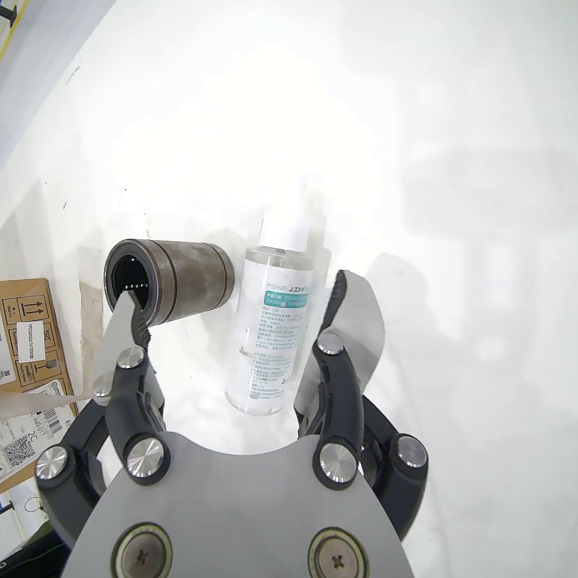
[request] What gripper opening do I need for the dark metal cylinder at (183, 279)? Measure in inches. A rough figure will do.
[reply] About 2 in.
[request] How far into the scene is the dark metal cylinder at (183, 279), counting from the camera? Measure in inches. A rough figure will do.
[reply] Depth: 6 in.
